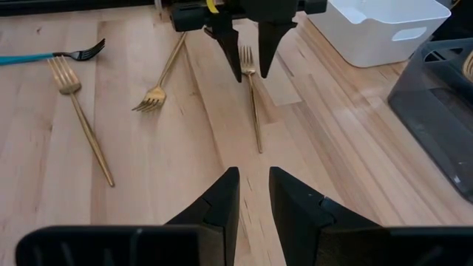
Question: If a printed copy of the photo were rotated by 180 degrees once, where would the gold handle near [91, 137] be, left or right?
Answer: right

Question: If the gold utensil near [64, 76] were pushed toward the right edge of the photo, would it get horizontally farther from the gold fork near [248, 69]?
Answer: no

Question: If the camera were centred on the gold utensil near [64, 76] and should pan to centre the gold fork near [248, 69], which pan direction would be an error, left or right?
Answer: left

